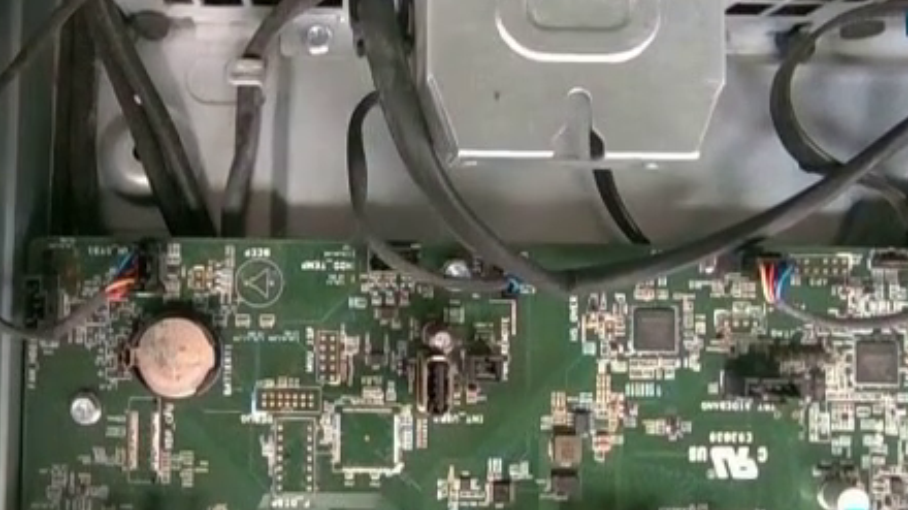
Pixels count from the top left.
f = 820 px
Input: Judging by the image, how wide do you think the coin battery located at x=176, y=352 is?
A. 12 mm B. 22 mm
Output: B
